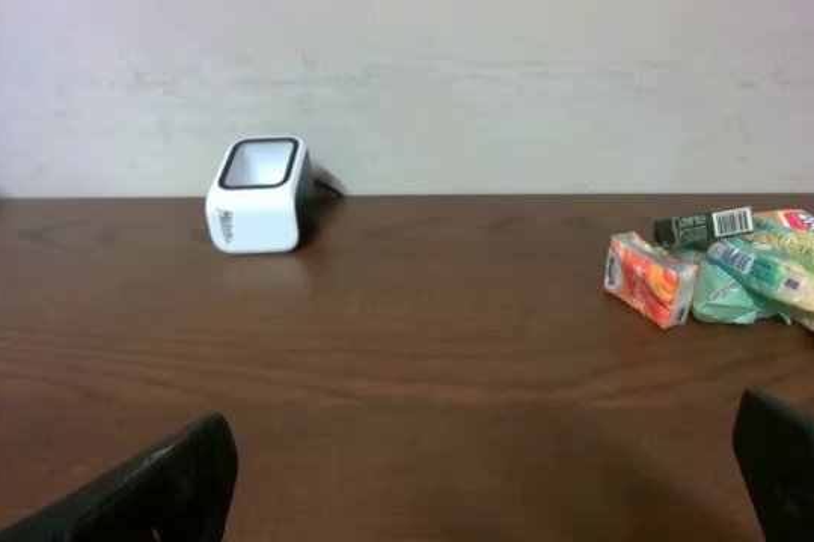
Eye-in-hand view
How far ahead, along the approach direction, is the orange little box at (x=648, y=277) from the gripper fingers? Tell me briefly.
Approximately 10.3in.
Measure the sideways offset of the orange little box at (x=648, y=277) from the jaws. Tell me briefly.
5.2in right or so.
